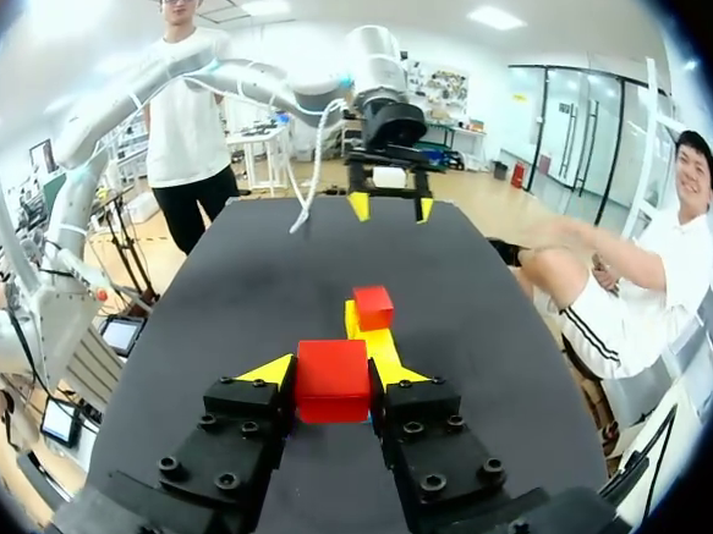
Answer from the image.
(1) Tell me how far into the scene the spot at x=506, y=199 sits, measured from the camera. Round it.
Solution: Around 3.15 meters
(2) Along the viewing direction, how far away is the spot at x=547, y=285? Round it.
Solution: Around 0.58 meters
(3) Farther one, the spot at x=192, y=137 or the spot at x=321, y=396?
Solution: The spot at x=192, y=137
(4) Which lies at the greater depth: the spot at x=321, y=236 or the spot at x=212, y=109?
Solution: The spot at x=212, y=109
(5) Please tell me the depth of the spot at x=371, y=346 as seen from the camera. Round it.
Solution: Around 0.23 meters
